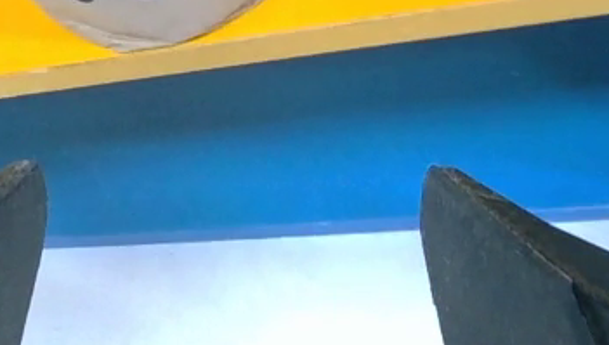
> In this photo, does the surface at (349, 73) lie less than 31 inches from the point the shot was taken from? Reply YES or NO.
YES
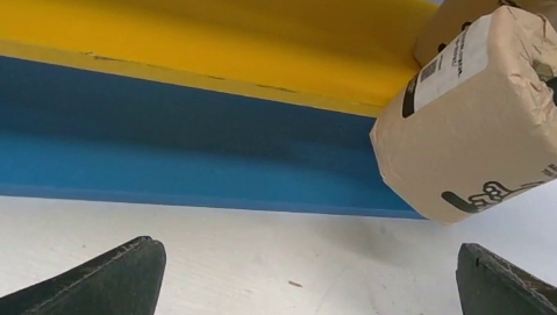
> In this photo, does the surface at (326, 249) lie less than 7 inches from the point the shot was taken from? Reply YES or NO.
NO
